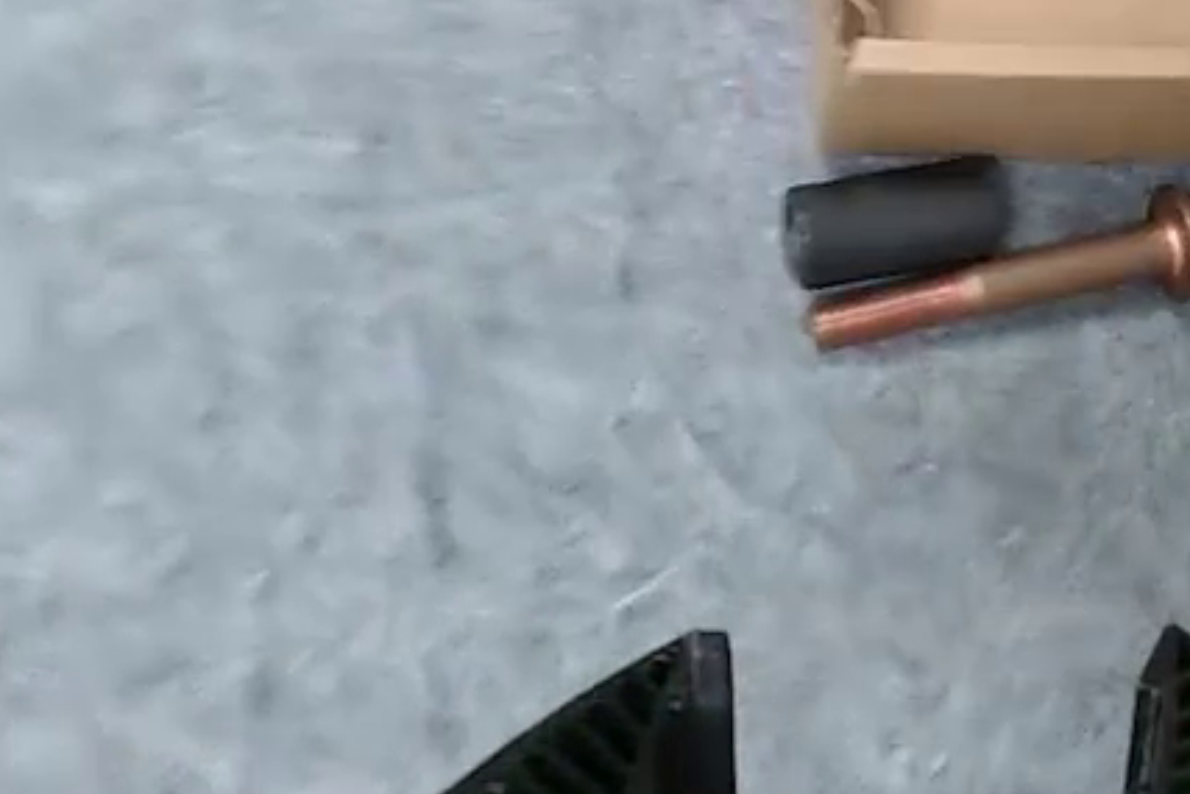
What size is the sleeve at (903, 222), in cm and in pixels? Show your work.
Real size ≈ 4.1 cm
Edges: (783, 244), (1013, 202)
Size in the image = √((1013 − 783)² + (244 − 202)²) = 234 px
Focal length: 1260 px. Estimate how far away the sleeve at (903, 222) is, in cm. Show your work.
Depth = focal length × real size ÷ size in the image = 1260 × 4.1 ÷ 234 = 22.1 cm
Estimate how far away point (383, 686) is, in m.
0.218
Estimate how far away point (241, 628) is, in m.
0.218
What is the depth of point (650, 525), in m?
0.224
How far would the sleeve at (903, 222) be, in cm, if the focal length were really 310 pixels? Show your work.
Depth = focal length × real size ÷ size in the image = 310 × 4.1 ÷ 234 = 5.4 cm
